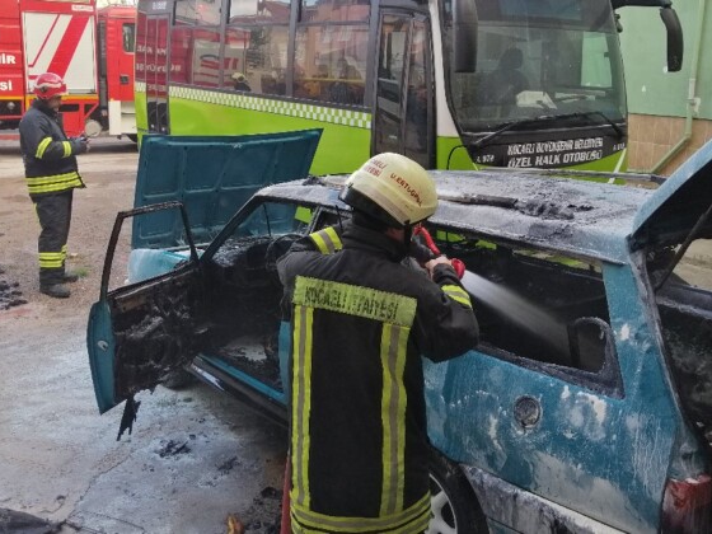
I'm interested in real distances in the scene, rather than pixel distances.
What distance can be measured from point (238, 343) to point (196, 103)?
513 cm

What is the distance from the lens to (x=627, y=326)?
257 centimetres

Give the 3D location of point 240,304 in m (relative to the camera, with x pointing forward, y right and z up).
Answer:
(4.54, -0.62, -0.20)

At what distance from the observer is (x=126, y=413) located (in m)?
4.08

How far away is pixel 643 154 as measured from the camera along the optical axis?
1161 cm

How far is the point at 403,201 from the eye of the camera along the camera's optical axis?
7.28ft

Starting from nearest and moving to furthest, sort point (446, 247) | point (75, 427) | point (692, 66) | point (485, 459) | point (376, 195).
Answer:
point (376, 195) → point (485, 459) → point (446, 247) → point (75, 427) → point (692, 66)

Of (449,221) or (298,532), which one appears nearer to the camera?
(298,532)

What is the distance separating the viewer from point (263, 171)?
19.8 ft

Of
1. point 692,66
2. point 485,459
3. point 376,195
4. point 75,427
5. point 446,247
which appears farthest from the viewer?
point 692,66

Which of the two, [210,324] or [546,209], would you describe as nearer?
[546,209]

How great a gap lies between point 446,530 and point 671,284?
148cm

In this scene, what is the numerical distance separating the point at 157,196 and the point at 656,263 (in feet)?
11.4

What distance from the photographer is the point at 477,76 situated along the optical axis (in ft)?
20.0

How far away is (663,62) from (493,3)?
6021 mm

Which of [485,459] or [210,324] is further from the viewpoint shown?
[210,324]

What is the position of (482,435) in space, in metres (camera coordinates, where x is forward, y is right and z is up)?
(2.90, 0.44, -0.58)

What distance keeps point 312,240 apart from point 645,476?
127 cm

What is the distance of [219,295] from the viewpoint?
4.42 meters

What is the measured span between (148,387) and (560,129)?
3.75 metres

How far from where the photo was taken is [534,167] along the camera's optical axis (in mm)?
6201

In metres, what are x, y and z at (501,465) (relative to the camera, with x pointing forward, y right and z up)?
(2.86, 0.50, -0.68)

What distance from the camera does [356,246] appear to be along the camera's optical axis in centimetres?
228
